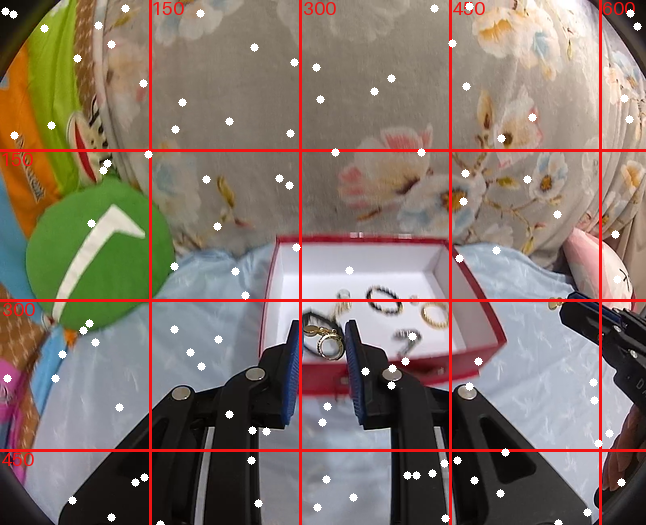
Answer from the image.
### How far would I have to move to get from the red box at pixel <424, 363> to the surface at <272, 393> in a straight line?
about 24.1 centimeters

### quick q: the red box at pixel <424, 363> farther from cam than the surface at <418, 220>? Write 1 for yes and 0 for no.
0

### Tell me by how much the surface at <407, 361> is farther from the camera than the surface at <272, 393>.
about 17.9 centimeters

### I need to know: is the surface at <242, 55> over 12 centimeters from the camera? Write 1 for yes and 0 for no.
1

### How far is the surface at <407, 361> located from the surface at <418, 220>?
about 36.8 centimeters

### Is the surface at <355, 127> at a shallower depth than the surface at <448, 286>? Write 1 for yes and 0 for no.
1

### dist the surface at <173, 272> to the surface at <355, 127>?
about 47.4 centimeters

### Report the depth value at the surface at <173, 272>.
about 48.2 centimeters

